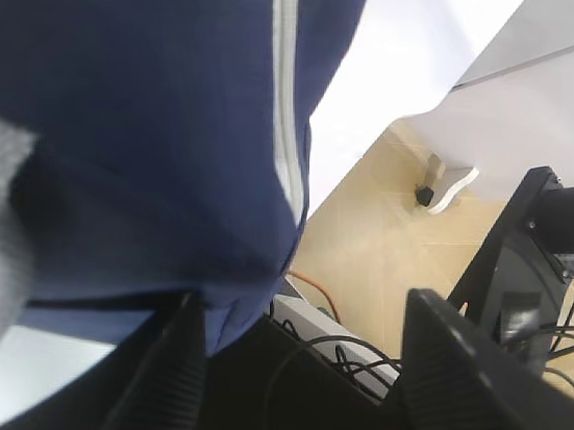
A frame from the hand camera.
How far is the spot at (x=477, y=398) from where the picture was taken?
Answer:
7.9 cm.
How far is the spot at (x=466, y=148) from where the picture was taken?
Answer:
139.8 cm.
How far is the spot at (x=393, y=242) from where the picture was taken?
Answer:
146.2 cm.
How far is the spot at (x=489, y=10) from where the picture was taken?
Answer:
52.7 cm.
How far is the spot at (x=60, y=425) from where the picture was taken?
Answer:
6.9 cm.
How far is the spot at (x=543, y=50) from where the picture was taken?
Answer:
101.4 cm.
